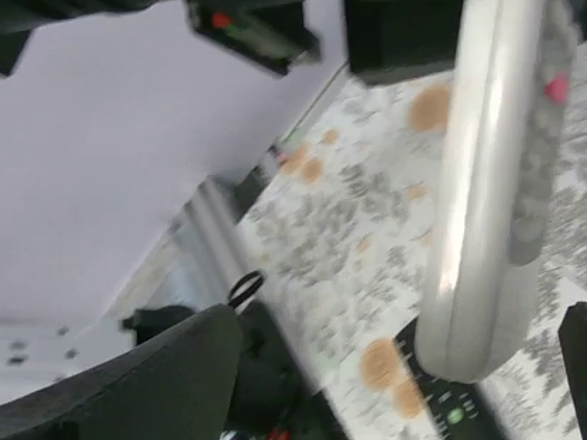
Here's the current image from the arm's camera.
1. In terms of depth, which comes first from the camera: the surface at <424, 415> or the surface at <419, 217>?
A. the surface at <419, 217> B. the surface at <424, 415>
B
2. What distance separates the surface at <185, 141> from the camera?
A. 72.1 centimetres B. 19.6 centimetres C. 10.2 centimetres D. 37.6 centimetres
A
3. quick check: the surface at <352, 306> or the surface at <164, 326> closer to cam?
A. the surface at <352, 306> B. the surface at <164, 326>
B
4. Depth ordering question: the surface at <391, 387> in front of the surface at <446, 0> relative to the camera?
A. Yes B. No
B
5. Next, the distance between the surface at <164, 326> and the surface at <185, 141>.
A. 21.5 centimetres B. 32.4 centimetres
B
